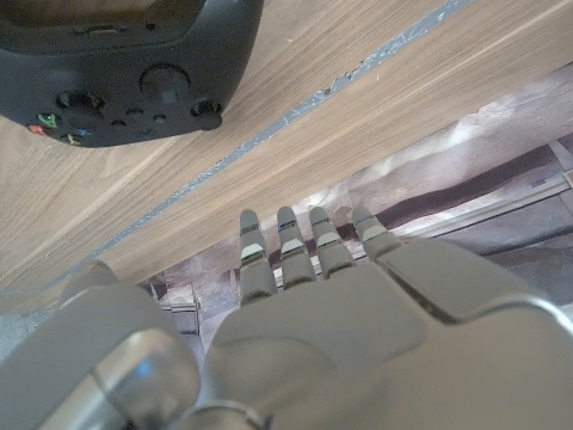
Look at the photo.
[INFO] the controller at (82, 48) distance from viewpoint (meters): 0.115
[INFO] line length the spot at (450, 56) to the controller at (82, 48) (meters): 0.315
[INFO] sensor-to-spot at (180, 91) distance (meters): 0.143
